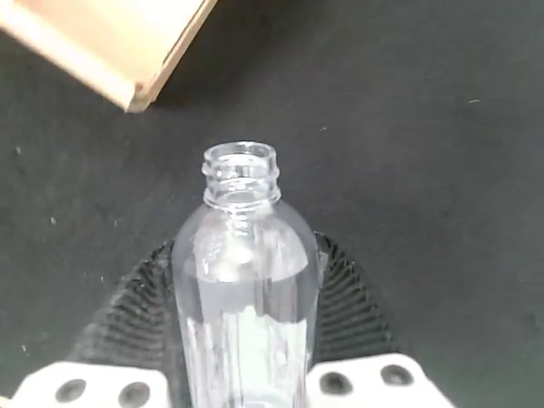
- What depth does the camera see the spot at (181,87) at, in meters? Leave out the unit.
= 0.171
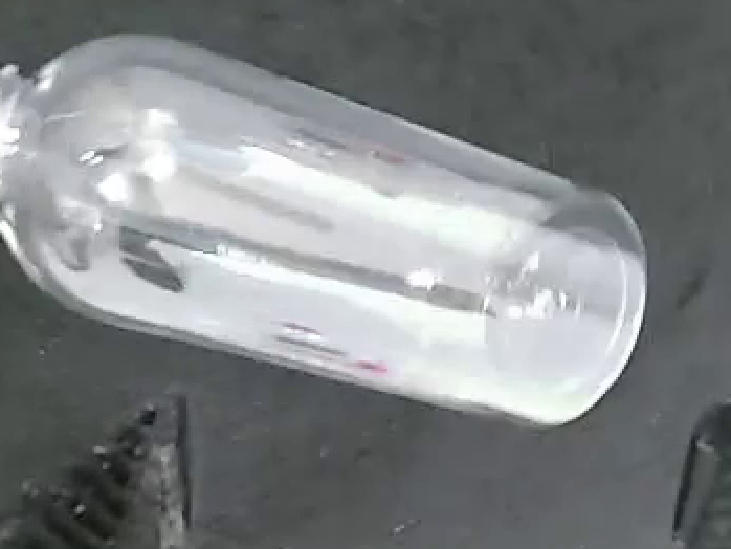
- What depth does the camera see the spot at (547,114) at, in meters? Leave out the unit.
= 0.176
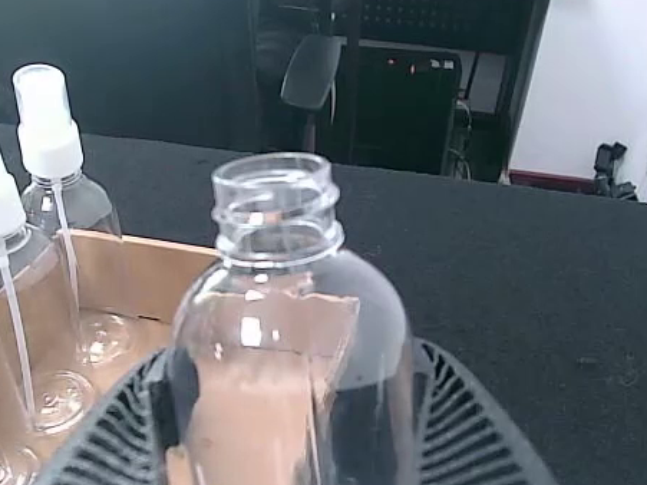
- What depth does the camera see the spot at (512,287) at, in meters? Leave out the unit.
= 0.380
